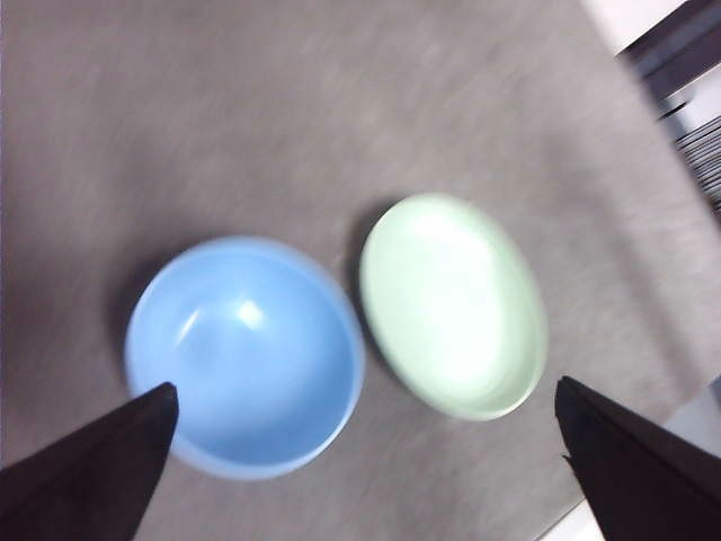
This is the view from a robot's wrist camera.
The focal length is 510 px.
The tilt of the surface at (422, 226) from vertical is 58°.
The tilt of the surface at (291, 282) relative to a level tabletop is 55°.
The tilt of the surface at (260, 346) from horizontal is 12°.
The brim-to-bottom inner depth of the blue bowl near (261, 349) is 1.7 inches.
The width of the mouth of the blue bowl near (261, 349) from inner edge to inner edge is 5.1 inches.
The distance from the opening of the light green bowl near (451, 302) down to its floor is 0.9 inches.
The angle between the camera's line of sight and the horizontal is 50°.
